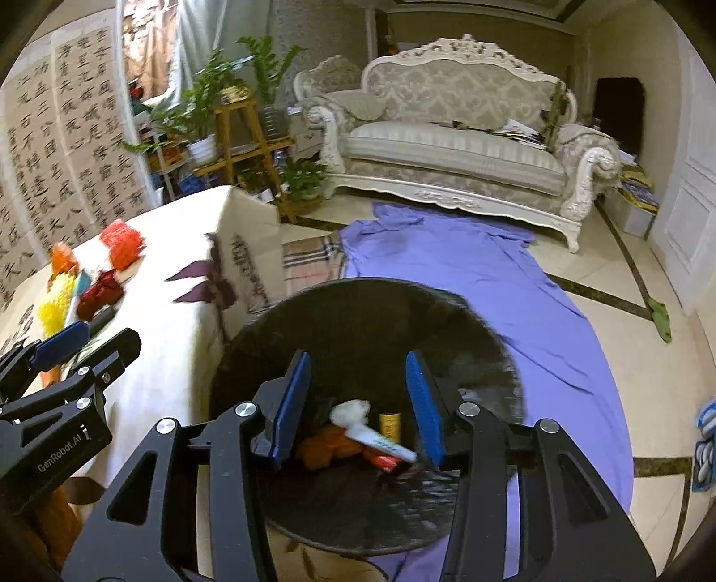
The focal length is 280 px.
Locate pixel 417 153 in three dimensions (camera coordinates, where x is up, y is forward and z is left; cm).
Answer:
(71.5, 131.7, -30.9)

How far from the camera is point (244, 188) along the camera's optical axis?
138.0 centimetres

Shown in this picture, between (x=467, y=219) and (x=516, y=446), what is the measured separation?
5.082 ft

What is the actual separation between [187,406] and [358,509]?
15.6 cm

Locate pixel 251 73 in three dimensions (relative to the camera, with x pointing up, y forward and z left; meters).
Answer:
(1.094, 1.002, 0.546)

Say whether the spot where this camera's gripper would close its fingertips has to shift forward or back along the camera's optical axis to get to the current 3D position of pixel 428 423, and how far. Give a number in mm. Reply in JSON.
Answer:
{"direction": "back", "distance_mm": 52}

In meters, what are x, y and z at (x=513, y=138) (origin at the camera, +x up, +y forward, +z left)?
(0.843, 1.198, -0.864)

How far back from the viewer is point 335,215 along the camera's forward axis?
1.595 metres

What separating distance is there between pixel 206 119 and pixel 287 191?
65.5cm

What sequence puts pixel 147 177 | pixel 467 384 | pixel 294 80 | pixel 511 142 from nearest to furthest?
pixel 467 384, pixel 147 177, pixel 511 142, pixel 294 80

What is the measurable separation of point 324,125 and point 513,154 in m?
1.089

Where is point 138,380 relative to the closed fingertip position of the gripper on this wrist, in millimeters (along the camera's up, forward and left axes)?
(-28, 12, 157)

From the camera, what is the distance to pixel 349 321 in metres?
0.315

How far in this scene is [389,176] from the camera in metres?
1.504

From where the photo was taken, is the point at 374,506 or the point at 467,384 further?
the point at 467,384

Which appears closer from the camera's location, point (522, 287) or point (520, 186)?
point (522, 287)

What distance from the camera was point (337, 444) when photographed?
0.291m

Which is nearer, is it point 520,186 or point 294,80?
point 520,186

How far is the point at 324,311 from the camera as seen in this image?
1.012 feet

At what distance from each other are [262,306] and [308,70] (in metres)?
3.295

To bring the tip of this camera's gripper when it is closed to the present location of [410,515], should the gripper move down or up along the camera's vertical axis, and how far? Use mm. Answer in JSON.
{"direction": "down", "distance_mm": 124}

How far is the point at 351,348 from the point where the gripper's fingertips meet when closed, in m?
0.197

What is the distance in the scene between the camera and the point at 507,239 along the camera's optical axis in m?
1.289

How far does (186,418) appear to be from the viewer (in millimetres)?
126

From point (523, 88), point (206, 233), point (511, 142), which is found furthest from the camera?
point (523, 88)

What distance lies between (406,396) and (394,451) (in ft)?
0.235

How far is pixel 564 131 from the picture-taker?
1.066 meters
